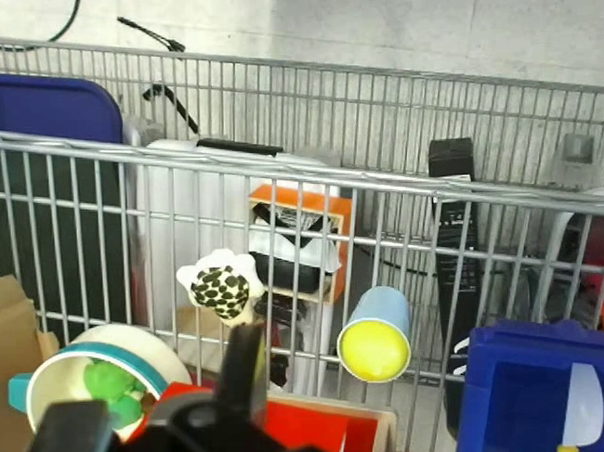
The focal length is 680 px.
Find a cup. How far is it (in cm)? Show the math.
Position in the image: (377, 332)
Endpoints: (339, 334), (409, 334)
Size in the image = 409 - 339 = 70 px
True size ~ 4.5 cm
Depth = focal length * true size / size in the image = 680 * 4.5 / 70 = 43.7 cm
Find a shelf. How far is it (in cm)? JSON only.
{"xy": [387, 183], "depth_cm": 48.4}
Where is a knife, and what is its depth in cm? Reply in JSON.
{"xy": [584, 410], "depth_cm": 49.1}
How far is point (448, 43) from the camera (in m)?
1.09
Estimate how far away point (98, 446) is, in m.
0.10
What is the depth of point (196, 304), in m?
0.51
